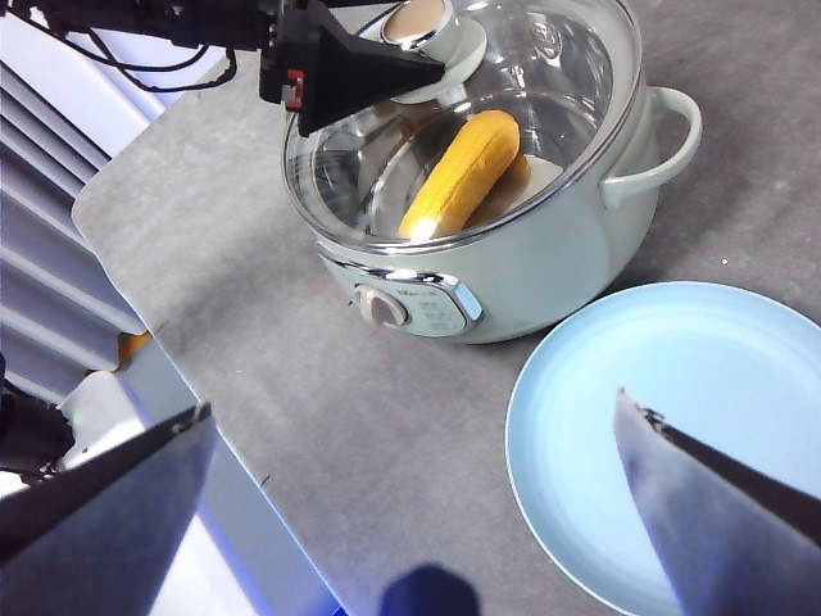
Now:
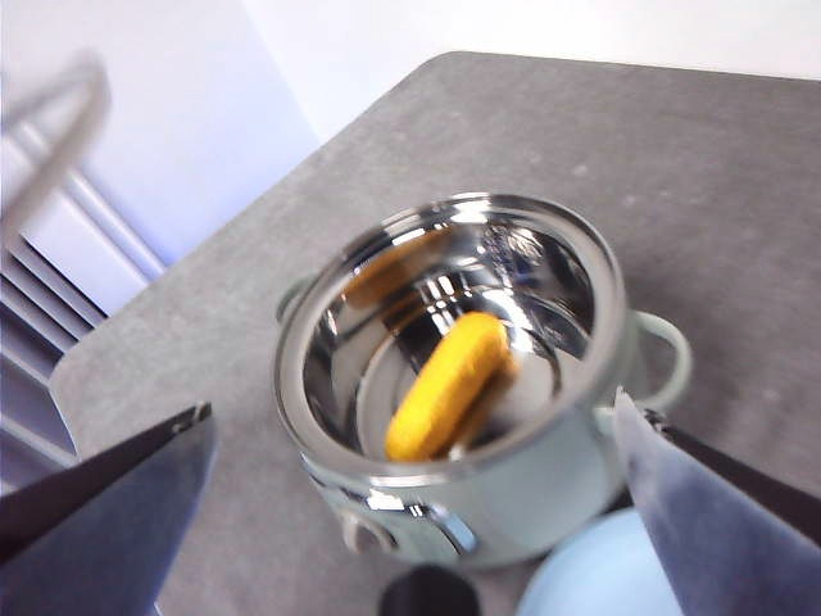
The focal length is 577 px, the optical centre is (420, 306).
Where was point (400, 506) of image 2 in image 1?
[412, 275]
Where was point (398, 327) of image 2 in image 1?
[413, 133]
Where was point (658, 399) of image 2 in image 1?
[665, 165]
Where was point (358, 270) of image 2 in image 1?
hidden
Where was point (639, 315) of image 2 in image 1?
[656, 90]
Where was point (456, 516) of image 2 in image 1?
[464, 285]
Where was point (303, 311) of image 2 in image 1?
hidden
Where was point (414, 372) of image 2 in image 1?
[427, 175]
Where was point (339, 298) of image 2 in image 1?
hidden
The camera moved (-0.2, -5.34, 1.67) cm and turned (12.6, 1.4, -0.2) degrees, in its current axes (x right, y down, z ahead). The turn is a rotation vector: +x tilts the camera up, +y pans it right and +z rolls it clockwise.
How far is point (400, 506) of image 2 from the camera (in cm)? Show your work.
Same point in image 1: (412, 275)
Lens distortion: small
Corrected for the turn = (412, 275) rotated by (-12.6, -1.4, 0.2) degrees = (398, 403)
Disparity in y = 403 − 506 = -103 px
Pixels from centre = 403 − 306 = 97 px
Depth = (focal length × move down − pixels from centre × move ahead) / disparity = (577 × (-5.34) − 97 × 1.67) / (-103) = (-3081.18 − 161.99) / (-103) = -3243.17 / (-103) = 31.5 cm
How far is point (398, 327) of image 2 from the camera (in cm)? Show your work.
Same point in image 1: (413, 133)
Lens distortion: small
Corrected for the turn = (413, 133) rotated by (-12.6, -1.4, 0.2) degrees = (400, 265)
Disparity in y = 265 − 327 = -62 px
Pixels from centre = 265 − 306 = -41 px
Depth = (focal length × move down − pixels from centre × move ahead) / disparity = (577 × (-5.34) − (-41) × 1.67) / (-62) = (-3081.18 − (-68.47)) / (-62) = -3012.71 / (-62) = 48.6 cm
